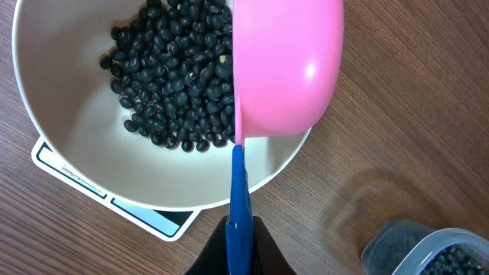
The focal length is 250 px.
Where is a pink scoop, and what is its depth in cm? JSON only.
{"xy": [287, 31], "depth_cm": 9.3}
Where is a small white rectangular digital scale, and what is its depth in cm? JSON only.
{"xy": [166, 224], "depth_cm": 23.7}
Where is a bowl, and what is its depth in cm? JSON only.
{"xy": [166, 179], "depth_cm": 17.3}
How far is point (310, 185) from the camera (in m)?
0.270
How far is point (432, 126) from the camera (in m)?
0.279
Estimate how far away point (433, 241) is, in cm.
22.0
